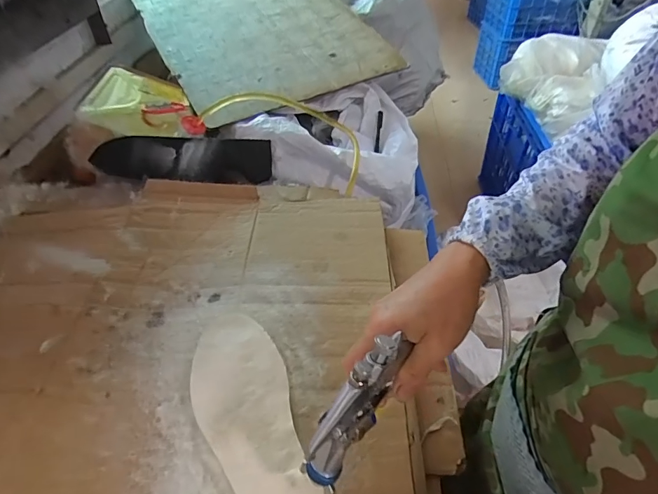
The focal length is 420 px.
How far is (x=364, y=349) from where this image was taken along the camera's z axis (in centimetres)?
30.5

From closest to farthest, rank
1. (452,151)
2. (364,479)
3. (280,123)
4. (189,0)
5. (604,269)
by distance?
(604,269)
(364,479)
(280,123)
(189,0)
(452,151)

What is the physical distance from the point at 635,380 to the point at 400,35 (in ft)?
4.046

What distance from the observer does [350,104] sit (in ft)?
3.075

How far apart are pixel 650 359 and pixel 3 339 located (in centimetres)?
60.1

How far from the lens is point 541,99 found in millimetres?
1353

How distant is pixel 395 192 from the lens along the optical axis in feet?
2.722

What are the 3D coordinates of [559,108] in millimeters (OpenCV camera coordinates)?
(692, -413, 1267)

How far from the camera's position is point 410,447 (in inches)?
15.76

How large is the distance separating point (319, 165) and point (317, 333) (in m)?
0.409

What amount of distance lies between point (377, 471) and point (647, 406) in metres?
0.262

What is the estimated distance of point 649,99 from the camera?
0.290 metres

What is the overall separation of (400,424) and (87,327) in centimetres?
37.6

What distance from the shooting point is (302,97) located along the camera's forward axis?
90.8 centimetres

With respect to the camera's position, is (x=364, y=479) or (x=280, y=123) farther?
(x=280, y=123)

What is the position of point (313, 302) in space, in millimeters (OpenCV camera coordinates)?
(-19, 70, 525)

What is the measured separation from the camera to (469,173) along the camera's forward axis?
2.088 meters

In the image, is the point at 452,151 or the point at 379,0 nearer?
the point at 379,0

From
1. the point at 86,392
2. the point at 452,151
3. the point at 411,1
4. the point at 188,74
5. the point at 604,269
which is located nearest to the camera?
the point at 604,269

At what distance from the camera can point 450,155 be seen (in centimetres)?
208.5

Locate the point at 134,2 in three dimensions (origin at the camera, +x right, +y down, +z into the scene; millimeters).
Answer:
(-525, -661, 1185)

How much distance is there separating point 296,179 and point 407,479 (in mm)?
570

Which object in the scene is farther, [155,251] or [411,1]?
[411,1]
